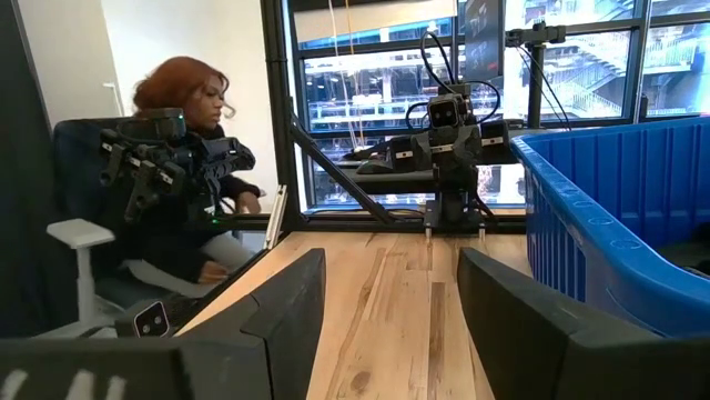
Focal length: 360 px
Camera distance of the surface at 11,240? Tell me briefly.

175.0 cm from the camera.

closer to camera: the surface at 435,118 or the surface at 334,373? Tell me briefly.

The closer one is the surface at 334,373.

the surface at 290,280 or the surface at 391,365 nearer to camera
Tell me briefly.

The surface at 290,280 is the nearer one.

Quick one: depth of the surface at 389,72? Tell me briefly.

About 332.3 cm.

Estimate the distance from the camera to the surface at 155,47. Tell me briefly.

It's 262.8 cm away.

